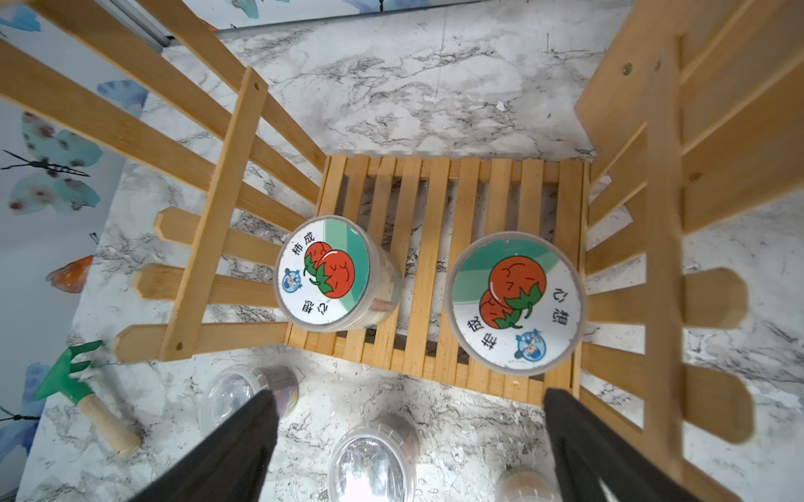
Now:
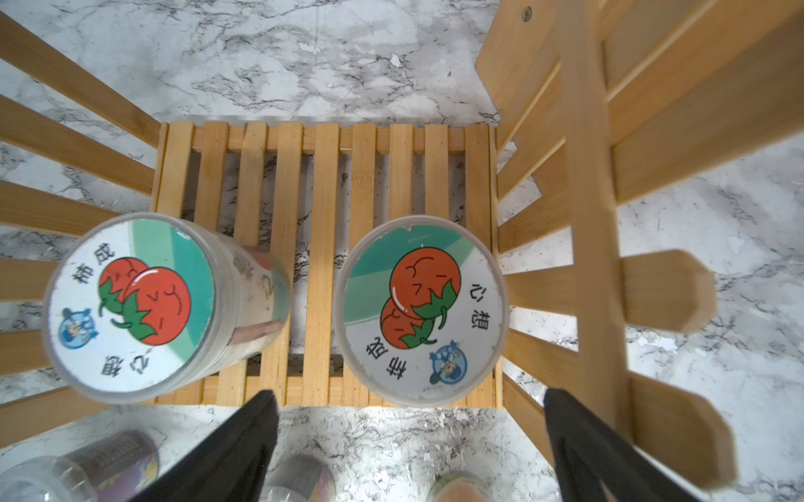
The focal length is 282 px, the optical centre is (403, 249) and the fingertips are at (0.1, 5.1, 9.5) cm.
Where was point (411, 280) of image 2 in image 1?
[505, 279]
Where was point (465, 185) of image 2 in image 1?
[557, 212]
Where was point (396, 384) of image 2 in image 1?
[487, 353]
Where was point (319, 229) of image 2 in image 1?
[427, 239]
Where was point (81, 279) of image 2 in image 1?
[296, 252]
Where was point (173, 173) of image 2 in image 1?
[331, 190]
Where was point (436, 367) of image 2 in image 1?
[520, 346]
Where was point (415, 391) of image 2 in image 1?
[502, 361]
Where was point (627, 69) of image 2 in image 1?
[698, 133]
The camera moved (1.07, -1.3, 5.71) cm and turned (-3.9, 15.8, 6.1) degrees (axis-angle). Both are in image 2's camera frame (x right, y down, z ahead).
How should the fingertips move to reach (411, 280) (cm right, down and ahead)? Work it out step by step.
Same point in image 1: (505, 279)
Lens distortion: small
With the camera's turn undone = (505, 279) rotated by (3.9, -15.8, -6.1) degrees = (424, 252)
Parallax in y = 252 - 280 = -28 px
Pixels from centre = 252 - 249 = 3 px
Depth = (focal length · move down - pixels from centre · move ahead) / parallax = (282 · (-1.3) - 3 · 5.71) / (-28) = (-366.6 - 17.13) / (-28) = -383.73 / (-28) = 13.7 cm
Right of the camera = (x - centre x) · depth / focal length = (411 - 403) · 13.7 / 282 = 0.4 cm
Down from the camera = (y - centre y) · depth / focal length = (280 - 249) · 13.7 / 282 = 1.5 cm
From the fingertips = (right, down, depth) - fingertips = (0.4, 1.5, 13.7) - (0.1, 5.1, 9.5) = (0.3, -3.6, 4.2) cm
Between the fingers? no
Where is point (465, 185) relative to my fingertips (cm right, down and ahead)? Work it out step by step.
Same point in image 1: (557, 212)
Lens distortion: small
With the camera's turn undone = (557, 212) rotated by (3.9, -15.8, -6.1) degrees = (463, 186)
Parallax in x = 463 - 465 = -2 px, too small to triangulate
Depth ≈ 23.4 cm
Right of the camera ≈ 5.2 cm
Down from the camera ≈ -4.9 cm
From the fingertips = (right, down, depth) - fingertips = (5.2, -4.9, 23.4) - (0.1, 5.1, 9.5) = (5.1, -10.0, 13.9) cm
Between the fingers? no
